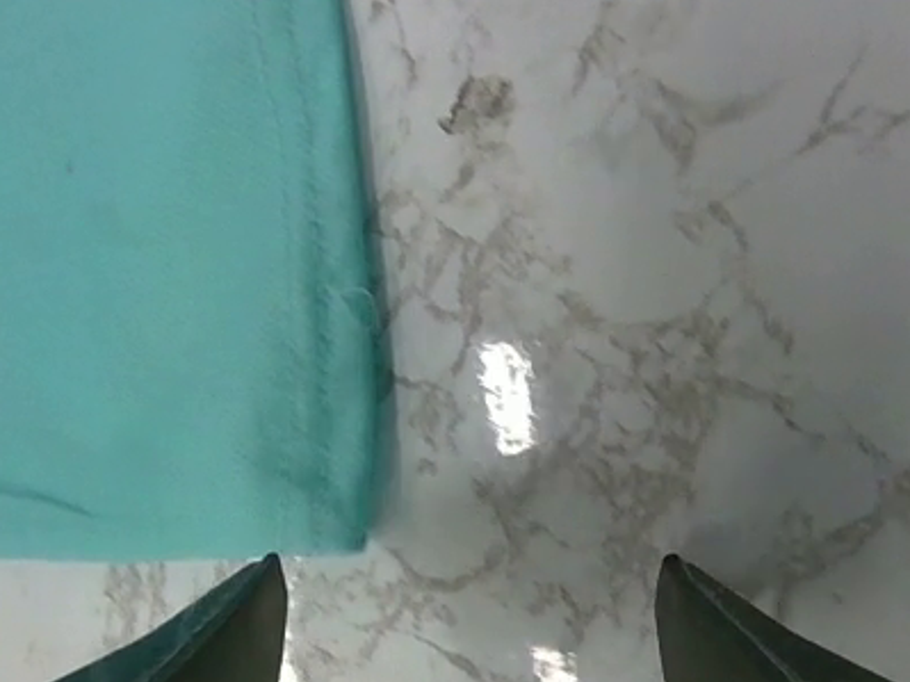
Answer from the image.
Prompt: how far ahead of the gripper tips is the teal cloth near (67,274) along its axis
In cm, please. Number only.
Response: 7.4

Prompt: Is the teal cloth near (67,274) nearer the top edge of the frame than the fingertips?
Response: yes

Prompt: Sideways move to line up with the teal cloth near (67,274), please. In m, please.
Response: left: 0.087

